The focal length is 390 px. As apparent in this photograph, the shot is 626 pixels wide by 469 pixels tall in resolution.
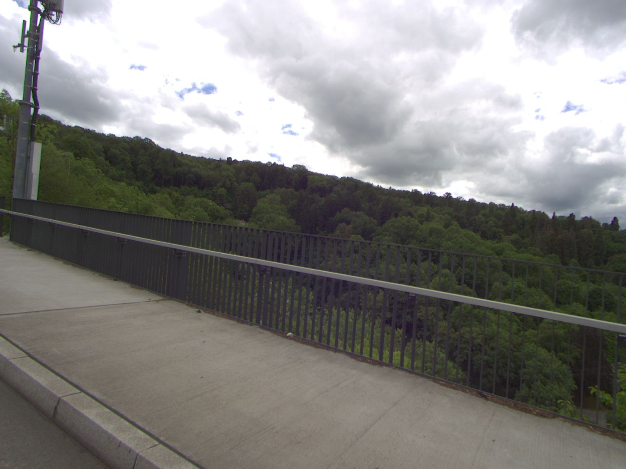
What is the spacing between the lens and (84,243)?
8.73 meters

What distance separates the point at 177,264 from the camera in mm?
6550

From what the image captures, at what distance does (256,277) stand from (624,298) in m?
4.13

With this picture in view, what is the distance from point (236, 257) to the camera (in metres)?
5.53

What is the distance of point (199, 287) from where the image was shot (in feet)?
19.9

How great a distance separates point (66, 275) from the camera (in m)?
7.80

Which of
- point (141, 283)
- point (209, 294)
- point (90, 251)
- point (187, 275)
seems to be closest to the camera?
point (209, 294)

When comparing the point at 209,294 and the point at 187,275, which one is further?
the point at 187,275

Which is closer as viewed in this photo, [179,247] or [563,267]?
[563,267]

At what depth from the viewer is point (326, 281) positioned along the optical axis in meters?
4.83

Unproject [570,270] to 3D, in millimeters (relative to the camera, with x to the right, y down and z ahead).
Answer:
(2311, 310, 3363)

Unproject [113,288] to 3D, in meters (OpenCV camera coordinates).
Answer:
(-3.55, 0.94, 7.02)

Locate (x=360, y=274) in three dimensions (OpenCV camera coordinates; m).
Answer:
(0.56, 0.45, 4.49)

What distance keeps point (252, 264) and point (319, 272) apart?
3.53 feet

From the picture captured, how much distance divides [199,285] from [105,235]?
2975 millimetres

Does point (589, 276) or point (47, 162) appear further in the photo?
point (47, 162)

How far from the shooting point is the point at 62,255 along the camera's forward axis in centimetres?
941

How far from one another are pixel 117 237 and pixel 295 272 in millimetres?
4405

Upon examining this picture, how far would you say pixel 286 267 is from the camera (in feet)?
16.2

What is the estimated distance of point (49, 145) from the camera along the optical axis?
81.9 ft

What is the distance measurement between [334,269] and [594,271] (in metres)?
2.62

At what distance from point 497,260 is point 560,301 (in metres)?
0.63

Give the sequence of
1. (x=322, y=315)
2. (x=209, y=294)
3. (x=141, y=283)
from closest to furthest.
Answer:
(x=209, y=294) < (x=141, y=283) < (x=322, y=315)
